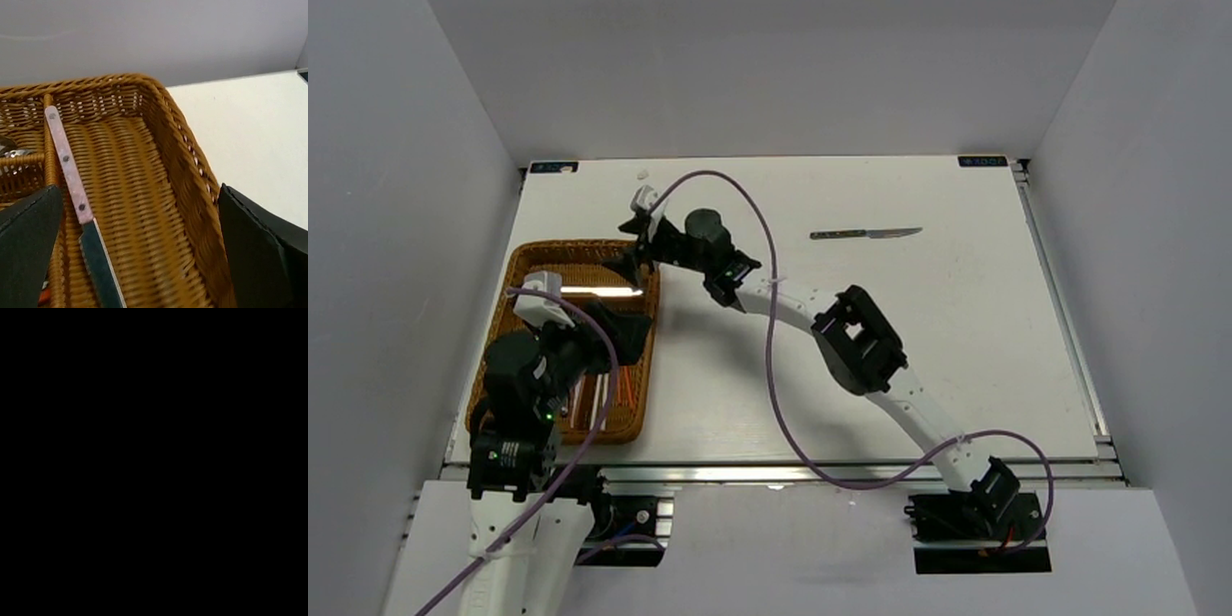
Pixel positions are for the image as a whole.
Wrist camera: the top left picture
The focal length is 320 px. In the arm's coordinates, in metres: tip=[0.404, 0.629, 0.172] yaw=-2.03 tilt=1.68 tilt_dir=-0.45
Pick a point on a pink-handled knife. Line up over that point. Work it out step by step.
Pink-handled knife: pixel (74, 186)
Going straight down, the gripper lands at: (134, 301)
Error right in the picture ≈ -0.054 m
Error up in the picture ≈ 0.073 m
Picture right, in the arm's axes = (cos(yaw), sin(yaw)) = (cos(-2.03), sin(-2.03)) = (-0.443, -0.896)
Picture up, in the arm's axes = (-sin(yaw), cos(yaw)) = (0.896, -0.443)
Move = error right × picture right + error up × picture up = -0.054 × (-0.443, -0.896) + 0.073 × (0.896, -0.443) = (0.089, 0.016) m
Goal = tip + move = (0.404, 0.629) + (0.089, 0.016) = (0.493, 0.645) m
Distance to move = √(0.089² + 0.016²) = 0.090 m
Already lined up (within 0.02 m)? 0.090 ≥ 0.02, so no
